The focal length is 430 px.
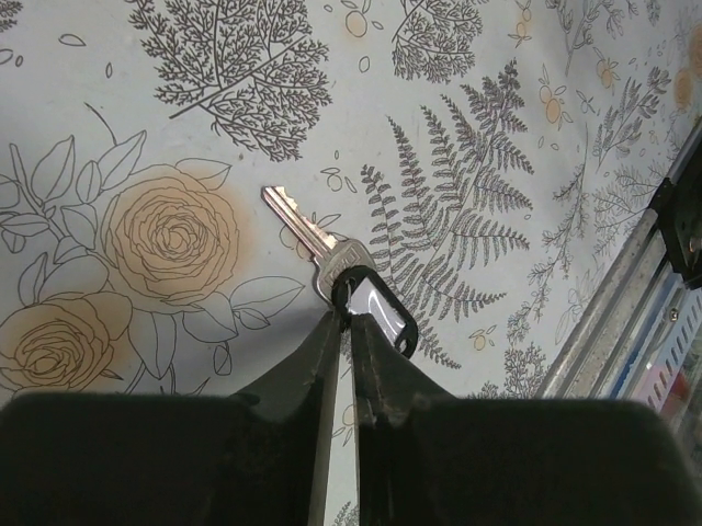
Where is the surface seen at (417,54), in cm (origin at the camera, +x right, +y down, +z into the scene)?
(2.5, -8.5, 16.7)

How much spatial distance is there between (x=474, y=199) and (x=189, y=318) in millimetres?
130

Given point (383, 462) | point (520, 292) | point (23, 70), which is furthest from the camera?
point (520, 292)

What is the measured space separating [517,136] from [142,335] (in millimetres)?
182

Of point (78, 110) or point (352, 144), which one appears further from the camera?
point (352, 144)

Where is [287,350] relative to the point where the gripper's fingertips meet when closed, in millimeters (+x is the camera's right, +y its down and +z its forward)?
(-19, 9, -3)

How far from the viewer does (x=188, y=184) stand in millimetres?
124

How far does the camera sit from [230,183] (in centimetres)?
13.1

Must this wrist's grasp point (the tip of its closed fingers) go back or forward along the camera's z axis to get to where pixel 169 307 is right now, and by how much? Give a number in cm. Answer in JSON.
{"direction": "back", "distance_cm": 2.5}

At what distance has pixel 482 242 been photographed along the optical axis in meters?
0.196

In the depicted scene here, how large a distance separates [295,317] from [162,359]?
4.4cm

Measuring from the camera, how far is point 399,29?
6.37 inches

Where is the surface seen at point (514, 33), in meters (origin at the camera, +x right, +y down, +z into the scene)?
(0.076, -0.111, 0.198)

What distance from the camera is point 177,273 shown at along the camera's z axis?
12.5 centimetres

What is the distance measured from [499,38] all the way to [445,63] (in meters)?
0.038

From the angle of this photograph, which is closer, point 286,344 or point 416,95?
point 286,344

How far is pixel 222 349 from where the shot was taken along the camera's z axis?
0.134 meters

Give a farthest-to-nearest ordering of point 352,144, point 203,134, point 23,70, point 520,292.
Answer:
1. point 520,292
2. point 352,144
3. point 203,134
4. point 23,70

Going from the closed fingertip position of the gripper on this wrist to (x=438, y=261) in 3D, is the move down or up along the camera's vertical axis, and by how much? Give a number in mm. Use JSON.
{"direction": "up", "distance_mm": 22}

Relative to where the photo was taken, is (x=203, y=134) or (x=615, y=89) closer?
(x=203, y=134)

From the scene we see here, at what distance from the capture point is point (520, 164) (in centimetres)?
20.7

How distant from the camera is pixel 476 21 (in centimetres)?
18.4

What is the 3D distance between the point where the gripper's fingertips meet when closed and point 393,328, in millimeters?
26

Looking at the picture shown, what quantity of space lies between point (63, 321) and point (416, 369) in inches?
3.60

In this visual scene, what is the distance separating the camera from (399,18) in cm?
16.2

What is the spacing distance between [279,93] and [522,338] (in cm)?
16.5

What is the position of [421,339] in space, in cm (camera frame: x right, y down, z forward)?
(2.9, 3.0, 17.9)
